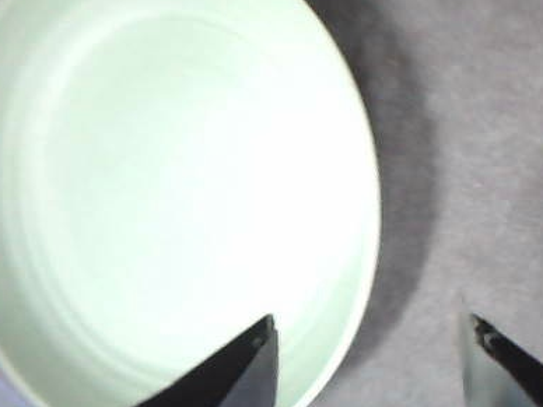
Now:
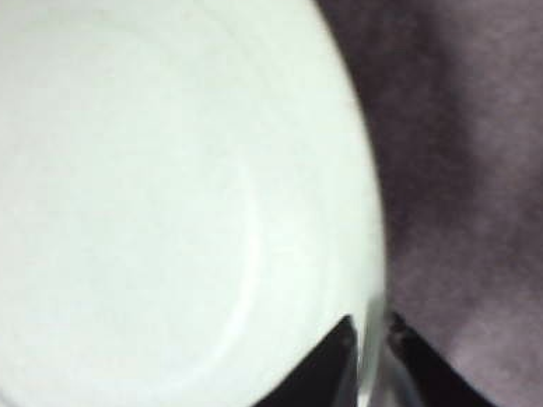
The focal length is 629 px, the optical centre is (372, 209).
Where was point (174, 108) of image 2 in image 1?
[231, 113]
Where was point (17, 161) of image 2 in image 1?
[120, 165]
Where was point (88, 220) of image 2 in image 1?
[172, 200]
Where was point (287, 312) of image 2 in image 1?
[313, 243]
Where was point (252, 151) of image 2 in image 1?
[284, 135]
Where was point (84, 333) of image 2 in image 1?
[168, 286]
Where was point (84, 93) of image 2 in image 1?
[169, 111]
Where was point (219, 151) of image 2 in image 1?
[261, 138]
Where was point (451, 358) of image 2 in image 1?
[425, 259]
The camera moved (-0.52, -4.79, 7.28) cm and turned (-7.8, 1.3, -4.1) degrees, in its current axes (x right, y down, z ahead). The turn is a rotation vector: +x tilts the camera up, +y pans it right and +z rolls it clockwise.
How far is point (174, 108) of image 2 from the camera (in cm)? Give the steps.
In image 1: (231, 113)
Lens distortion: small
With the camera's turn undone = (231, 113) rotated by (7.8, -1.3, 4.1) degrees = (222, 11)
Shift in y = 11 - 108 = -97 px
Pixels from centre = 11 - 209 = -198 px
Depth = (focal length * move down - pixels from centre * move ahead) / shift = (629 * (-4.79) - (-198) * 7.28) / (-97) = (-3012.91 - (-1441.44)) / (-97) = -1571.47 / (-97) = 16.2 cm
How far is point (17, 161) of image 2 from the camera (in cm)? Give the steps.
In image 1: (120, 165)
Lens distortion: small
With the camera's turn undone = (120, 165) rotated by (7.8, -1.3, 4.1) degrees = (105, 58)
Shift in y = 58 - 161 = -103 px
Pixels from centre = 58 - 209 = -151 px
Depth = (focal length * move down - pixels from centre * move ahead) / shift = (629 * (-4.79) - (-151) * 7.28) / (-103) = (-3012.91 - (-1099.28)) / (-103) = -1913.63 / (-103) = 18.6 cm
